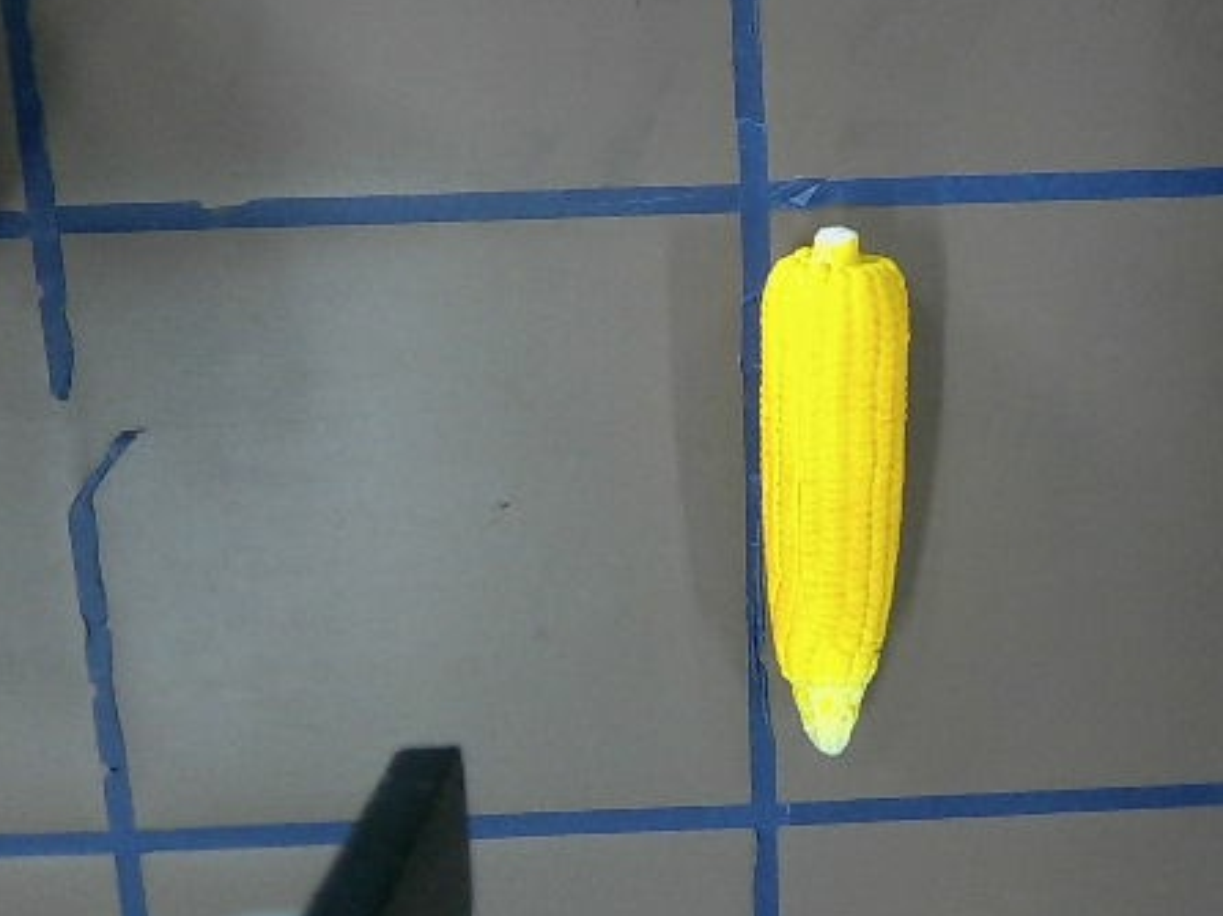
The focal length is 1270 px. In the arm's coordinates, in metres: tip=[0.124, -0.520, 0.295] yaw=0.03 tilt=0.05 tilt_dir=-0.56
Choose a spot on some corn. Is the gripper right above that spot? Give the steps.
Corn: at (834, 300)
Going straight down, the gripper lands at: (763, 382)
Error right in the picture ≈ 0.023 m
Error up in the picture ≈ 0.028 m
Picture right, in the arm's axes = (cos(yaw), sin(yaw)) = (cos(0.03), sin(0.03)) = (1.000, 0.030)
Picture up, in the arm's axes = (-sin(yaw), cos(yaw)) = (-0.030, 1.000)
Move = error right · picture right + error up · picture up = 0.023 · (1.000, 0.030) + 0.028 · (-0.030, 1.000) = (0.022, 0.029) m
New position = tip + move = (0.124, -0.520) + (0.022, 0.029) = (0.146, -0.491) m
Length of the move = √(0.022² + 0.029²) = 0.036 m
Lined up (within 0.02 m)? 0.036 ≥ 0.02, so no
